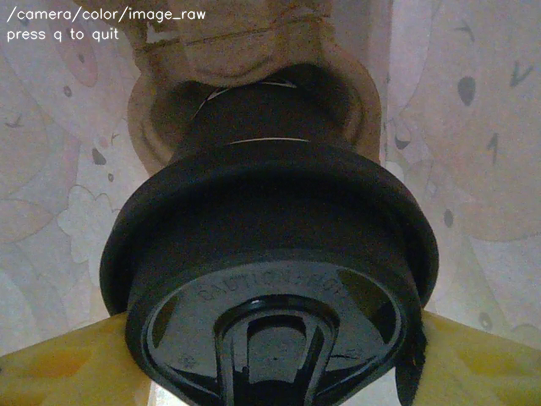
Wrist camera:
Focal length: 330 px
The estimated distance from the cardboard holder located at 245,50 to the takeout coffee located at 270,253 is 82 millimeters.
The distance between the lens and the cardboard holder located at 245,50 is 114 millimeters.
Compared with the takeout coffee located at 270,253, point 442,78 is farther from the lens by 32 millimeters.
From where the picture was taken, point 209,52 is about 115 millimeters away.
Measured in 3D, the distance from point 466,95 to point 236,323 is 80 millimeters.
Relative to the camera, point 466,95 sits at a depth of 84 millimeters.
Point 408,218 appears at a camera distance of 75 millimeters.
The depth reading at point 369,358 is 84 millimeters.
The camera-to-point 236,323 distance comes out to 70 millimeters.
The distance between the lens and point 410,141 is 118 millimeters.
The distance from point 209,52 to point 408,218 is 87 millimeters.
